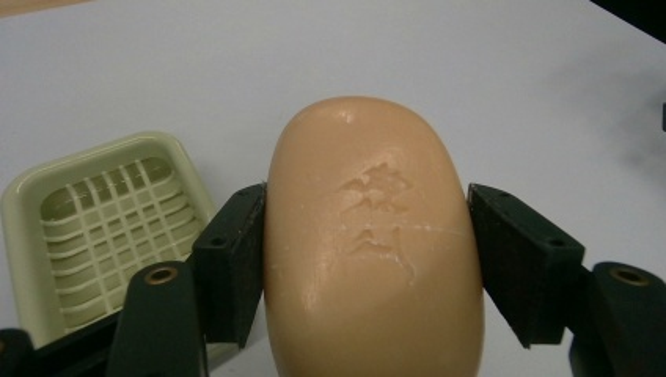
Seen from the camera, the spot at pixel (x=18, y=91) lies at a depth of 23.4 centimeters.
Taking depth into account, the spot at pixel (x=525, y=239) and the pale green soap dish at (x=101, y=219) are 19.6 centimeters apart.
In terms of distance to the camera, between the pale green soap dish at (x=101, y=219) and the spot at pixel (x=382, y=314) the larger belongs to the pale green soap dish at (x=101, y=219).
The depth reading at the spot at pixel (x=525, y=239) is 7.2 centimeters.
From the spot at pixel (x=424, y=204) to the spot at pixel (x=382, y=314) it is 2.8 centimeters.
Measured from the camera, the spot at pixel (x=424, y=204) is 8.2 centimeters away.
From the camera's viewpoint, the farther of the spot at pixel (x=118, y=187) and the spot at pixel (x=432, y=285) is the spot at pixel (x=118, y=187).
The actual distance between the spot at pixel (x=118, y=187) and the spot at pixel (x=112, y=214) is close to 1.7 centimeters.
